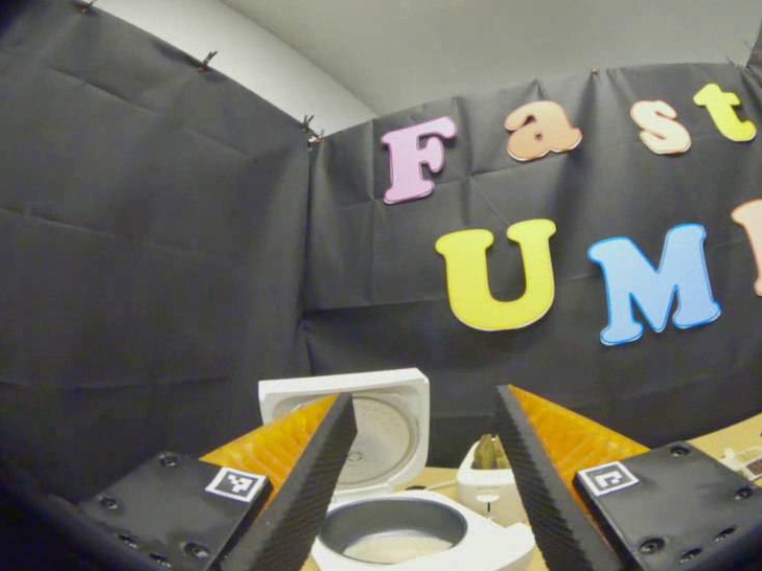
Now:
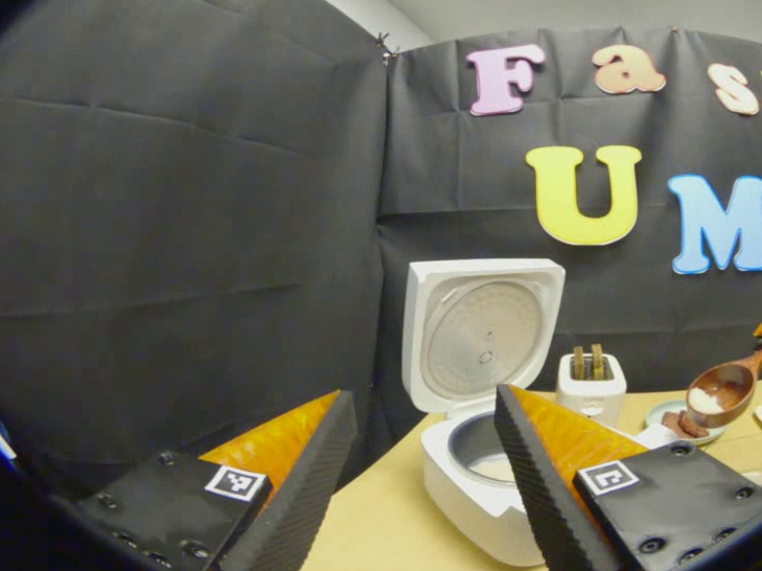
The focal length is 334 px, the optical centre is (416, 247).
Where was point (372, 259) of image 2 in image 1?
[298, 355]
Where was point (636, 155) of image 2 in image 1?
[549, 227]
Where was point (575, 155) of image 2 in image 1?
[485, 237]
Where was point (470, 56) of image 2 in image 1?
[385, 138]
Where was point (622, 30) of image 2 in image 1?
[538, 84]
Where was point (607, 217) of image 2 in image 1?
[522, 298]
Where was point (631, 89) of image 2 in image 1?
[545, 152]
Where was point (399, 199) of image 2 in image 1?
[320, 294]
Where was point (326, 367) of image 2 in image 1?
hidden
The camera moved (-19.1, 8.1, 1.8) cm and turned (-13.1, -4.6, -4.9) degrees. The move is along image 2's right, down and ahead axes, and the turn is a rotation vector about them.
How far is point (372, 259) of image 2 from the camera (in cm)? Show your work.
Match in image 1: (298, 355)
Lens distortion: too large to triangulate
Estimated depth: about 111.2 cm
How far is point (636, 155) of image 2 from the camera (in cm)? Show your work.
Match in image 1: (549, 227)
Lens distortion: too large to triangulate
Estimated depth: about 80.0 cm
